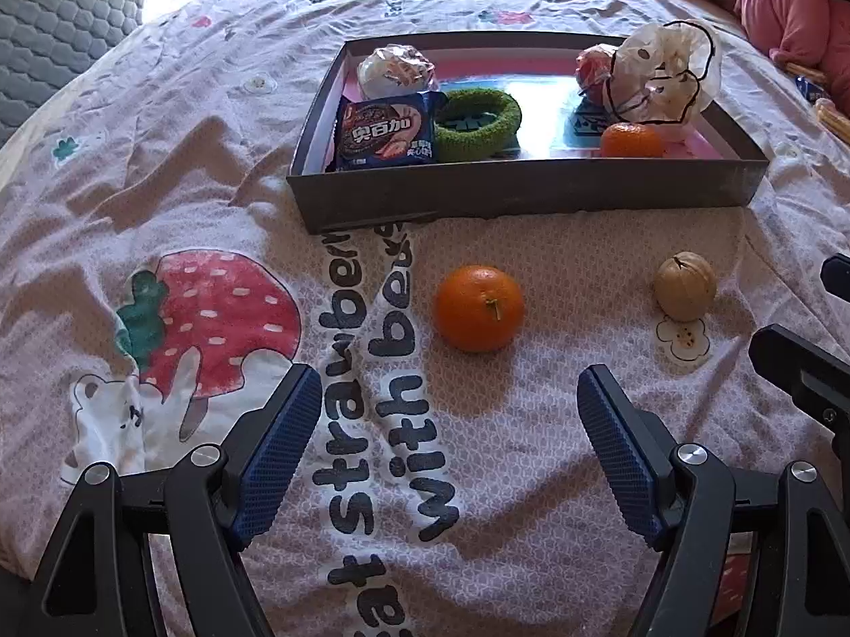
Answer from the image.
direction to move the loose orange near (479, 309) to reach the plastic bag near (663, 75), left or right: right
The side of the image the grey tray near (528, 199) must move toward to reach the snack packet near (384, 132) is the left.
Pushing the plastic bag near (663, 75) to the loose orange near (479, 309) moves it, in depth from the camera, closer
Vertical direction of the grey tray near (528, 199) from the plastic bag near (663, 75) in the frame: down
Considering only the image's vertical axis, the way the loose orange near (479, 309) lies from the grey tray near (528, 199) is down.
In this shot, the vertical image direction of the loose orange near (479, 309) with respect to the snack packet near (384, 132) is down.
